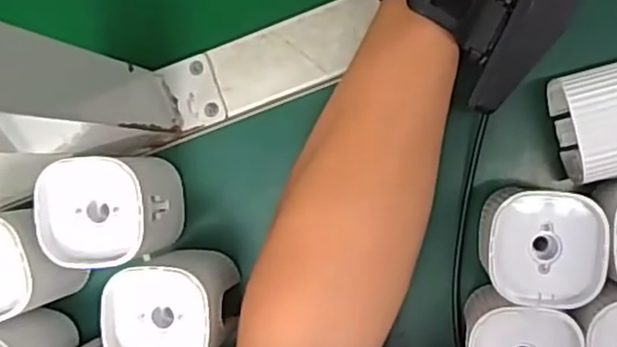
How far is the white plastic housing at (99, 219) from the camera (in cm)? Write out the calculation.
Edge pixels: (33, 212), (184, 212)
Real span ~ 8.2 cm
Apparent span = 184 - 33 = 151 px
Focal length ~ 680 px
Distance = focal length * real span / apparent span = 680 * 8.2 / 151 = 36.9 cm
